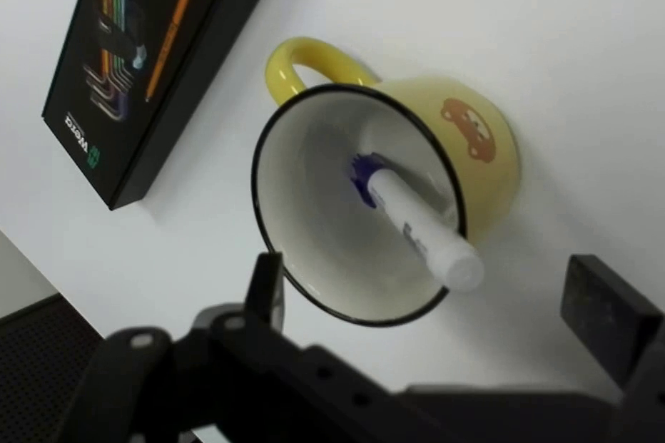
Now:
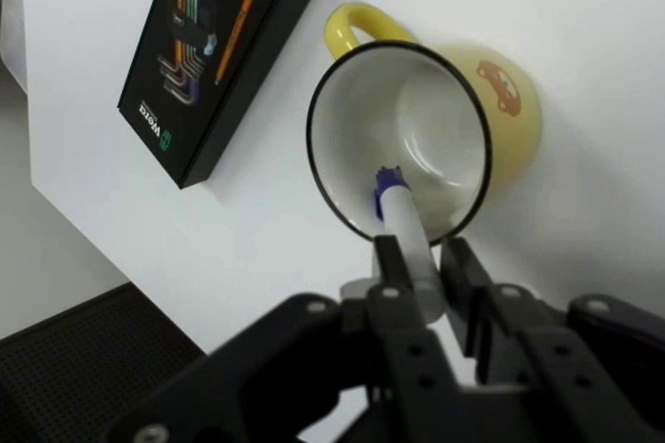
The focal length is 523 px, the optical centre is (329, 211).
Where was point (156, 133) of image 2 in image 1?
[84, 148]
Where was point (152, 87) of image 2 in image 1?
[78, 98]
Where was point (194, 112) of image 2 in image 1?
[123, 129]
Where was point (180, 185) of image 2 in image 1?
[111, 206]
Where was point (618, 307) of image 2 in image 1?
on the gripper
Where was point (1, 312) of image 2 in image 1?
out of view
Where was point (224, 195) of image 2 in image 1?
[161, 215]
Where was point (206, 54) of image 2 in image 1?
[135, 67]
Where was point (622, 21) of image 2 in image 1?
[597, 63]
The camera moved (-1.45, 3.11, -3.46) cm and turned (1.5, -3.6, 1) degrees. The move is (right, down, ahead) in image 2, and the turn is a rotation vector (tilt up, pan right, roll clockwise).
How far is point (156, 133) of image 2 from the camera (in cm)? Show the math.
Match in image 1: (84, 148)
Lens distortion: small
Corrected for the turn = (84, 148) rotated by (-1.5, 3.6, -1) degrees = (123, 167)
Shift in y = 167 − 133 = 34 px
Pixels from centre = 167 − 211 = -44 px
Depth = (focal length × move down − pixels from centre × move ahead) / shift = (523 × 3.11 − (-44) × (-3.46)) / 34 = (1626.53 − 152.24) / 34 = 1474.29 / 34 = 43.4 cm
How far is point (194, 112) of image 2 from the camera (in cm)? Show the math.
Match in image 1: (123, 129)
Lens distortion: small
Corrected for the turn = (123, 129) rotated by (-1.5, 3.6, -1) degrees = (160, 148)
Shift in y = 148 − 112 = 36 px
Pixels from centre = 148 − 211 = -63 px
Depth = (focal length × move down − pixels from centre × move ahead) / shift = (523 × 3.11 − (-63) × (-3.46)) / 36 = (1626.53 − 217.98) / 36 = 1408.55 / 36 = 39.1 cm
